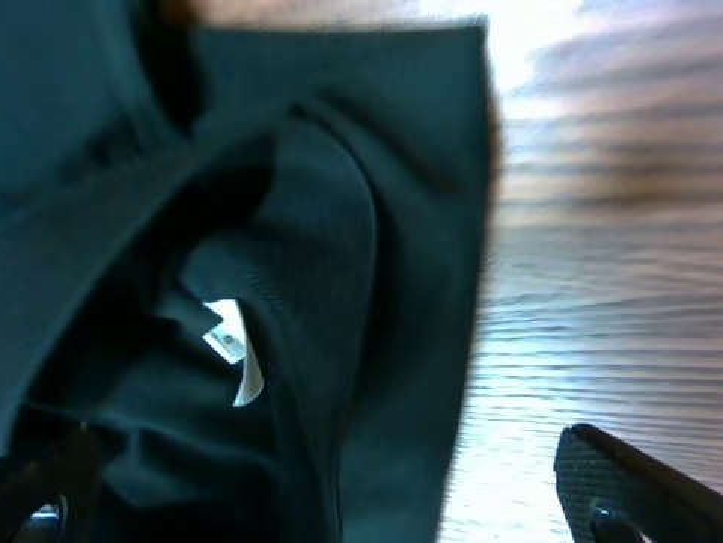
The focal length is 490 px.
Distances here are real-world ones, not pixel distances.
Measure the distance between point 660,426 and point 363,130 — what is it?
0.122 meters

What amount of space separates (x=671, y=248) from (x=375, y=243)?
0.249 ft

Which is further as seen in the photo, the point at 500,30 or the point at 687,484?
the point at 500,30

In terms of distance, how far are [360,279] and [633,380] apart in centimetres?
8.6

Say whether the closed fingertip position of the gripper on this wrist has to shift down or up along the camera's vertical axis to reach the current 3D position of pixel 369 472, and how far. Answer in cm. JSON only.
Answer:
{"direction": "down", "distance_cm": 3.3}

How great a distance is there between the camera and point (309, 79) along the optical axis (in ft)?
0.448

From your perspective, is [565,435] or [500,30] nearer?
[565,435]

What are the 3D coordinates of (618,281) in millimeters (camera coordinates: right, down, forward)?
(70, 3, 139)

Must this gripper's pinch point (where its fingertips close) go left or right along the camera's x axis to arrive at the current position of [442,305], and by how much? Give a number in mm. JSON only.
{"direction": "right", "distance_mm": 31}

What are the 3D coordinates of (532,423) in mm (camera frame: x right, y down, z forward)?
(56, 50, 164)

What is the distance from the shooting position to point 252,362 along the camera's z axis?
0.131 m

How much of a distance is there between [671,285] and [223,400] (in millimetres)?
128

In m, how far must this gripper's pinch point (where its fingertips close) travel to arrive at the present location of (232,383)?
0.056

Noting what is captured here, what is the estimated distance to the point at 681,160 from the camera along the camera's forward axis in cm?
12.3

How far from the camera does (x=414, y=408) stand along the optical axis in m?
0.158

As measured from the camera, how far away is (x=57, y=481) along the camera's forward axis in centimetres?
7.7

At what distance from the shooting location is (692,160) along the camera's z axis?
0.402ft

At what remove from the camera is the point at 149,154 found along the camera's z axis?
14.4 centimetres

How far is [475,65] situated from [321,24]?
0.045 meters

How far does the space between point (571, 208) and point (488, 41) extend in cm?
4.9

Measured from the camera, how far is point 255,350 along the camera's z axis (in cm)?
13.1

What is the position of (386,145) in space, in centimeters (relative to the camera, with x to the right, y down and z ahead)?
(0.6, -3.4, 13.1)

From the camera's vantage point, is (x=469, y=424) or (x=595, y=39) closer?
(x=595, y=39)

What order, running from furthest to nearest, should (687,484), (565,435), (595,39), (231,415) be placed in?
1. (231,415)
2. (595,39)
3. (565,435)
4. (687,484)

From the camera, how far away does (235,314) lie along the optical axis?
12.7 cm

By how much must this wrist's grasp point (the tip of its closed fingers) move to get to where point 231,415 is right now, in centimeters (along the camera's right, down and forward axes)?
(-3.2, 0.8, 4.8)

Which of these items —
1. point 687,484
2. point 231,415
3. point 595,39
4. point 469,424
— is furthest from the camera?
point 469,424
